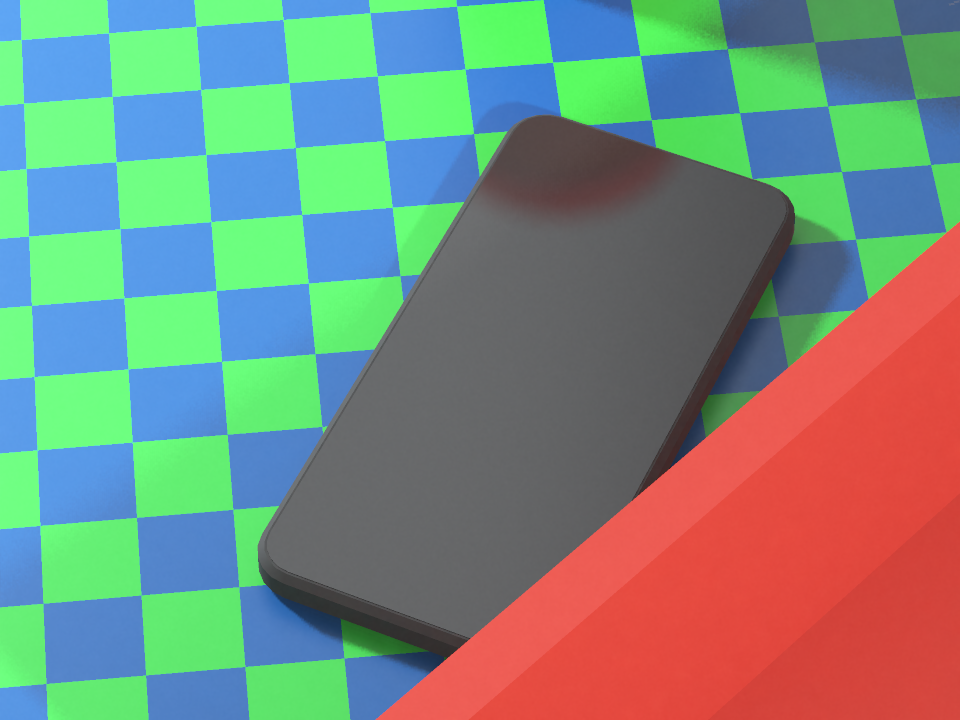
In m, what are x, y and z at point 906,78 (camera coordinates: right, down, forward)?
(0.097, -0.064, 0.937)

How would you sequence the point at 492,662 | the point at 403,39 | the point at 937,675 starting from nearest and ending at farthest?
the point at 492,662 < the point at 937,675 < the point at 403,39

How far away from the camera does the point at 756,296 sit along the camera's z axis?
2.916ft

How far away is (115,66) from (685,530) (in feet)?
0.784

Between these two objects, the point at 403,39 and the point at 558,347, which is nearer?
the point at 558,347

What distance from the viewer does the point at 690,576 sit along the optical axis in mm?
774

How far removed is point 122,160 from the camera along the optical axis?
0.923m

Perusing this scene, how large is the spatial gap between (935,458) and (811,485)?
0.050m

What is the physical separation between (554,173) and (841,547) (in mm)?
128

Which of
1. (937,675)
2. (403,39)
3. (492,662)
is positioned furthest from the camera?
(403,39)

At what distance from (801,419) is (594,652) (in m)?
0.061

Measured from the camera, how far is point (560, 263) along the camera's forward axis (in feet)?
2.924

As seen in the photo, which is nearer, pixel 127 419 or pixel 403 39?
pixel 127 419

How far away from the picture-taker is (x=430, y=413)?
865 millimetres

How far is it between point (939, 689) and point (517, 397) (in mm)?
111

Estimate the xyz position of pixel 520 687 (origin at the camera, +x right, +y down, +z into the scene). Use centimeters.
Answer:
(0.7, 5.9, 74.4)

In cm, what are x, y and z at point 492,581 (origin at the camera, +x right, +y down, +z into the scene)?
(0.3, 4.5, 83.7)

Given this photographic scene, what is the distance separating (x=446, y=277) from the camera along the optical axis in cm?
88.9

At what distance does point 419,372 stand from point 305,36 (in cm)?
11.1

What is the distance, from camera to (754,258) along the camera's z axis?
35.11 inches

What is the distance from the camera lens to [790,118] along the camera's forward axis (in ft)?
3.049

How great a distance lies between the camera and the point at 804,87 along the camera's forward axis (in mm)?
935
